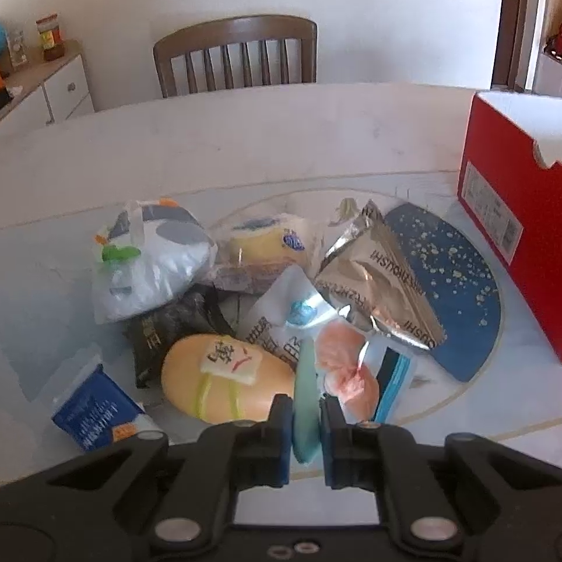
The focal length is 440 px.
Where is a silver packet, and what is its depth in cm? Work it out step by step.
Pixel: (367, 280)
Endpoints: (335, 309), (411, 269)
Span in the image = √((411 − 335)² + (309 − 269)²) = 86 px
Physical span ≈ 4.7 cm
Distance from the camera = focal length × physical span ÷ span in the image = 440 × 4.7 ÷ 86 = 24.0 cm
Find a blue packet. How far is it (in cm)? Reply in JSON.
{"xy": [98, 414], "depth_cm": 20.4}
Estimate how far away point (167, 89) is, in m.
0.966
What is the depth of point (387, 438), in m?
0.087
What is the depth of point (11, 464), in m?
0.199
